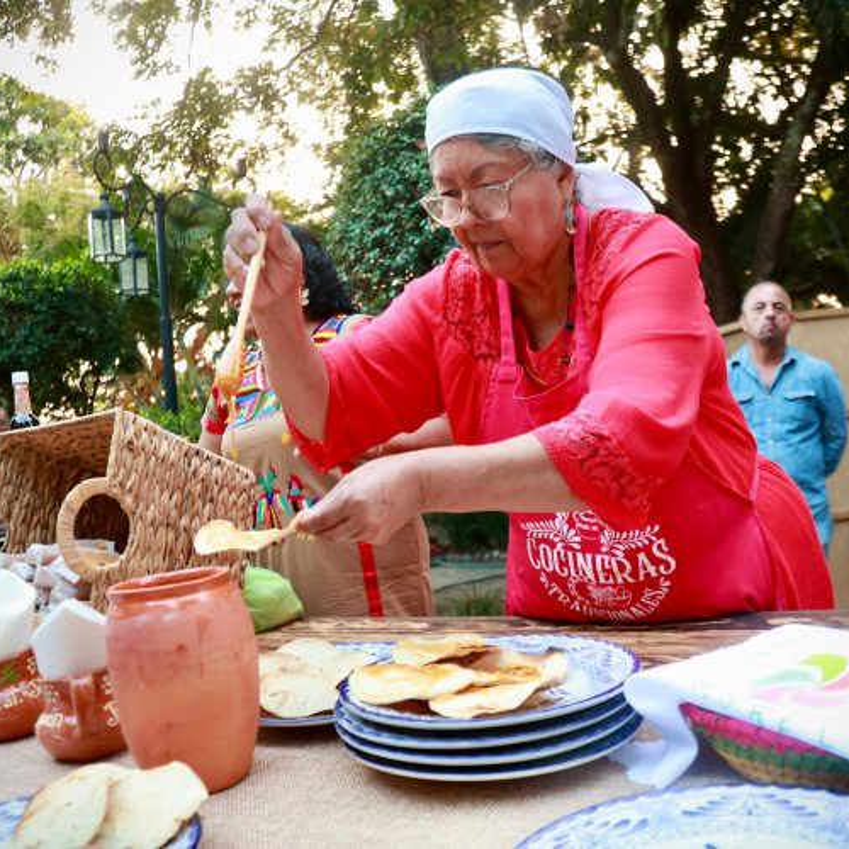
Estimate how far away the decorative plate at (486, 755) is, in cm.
89.6
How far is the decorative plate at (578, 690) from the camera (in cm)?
101.6
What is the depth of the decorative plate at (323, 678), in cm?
108.3
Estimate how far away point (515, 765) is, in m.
0.888
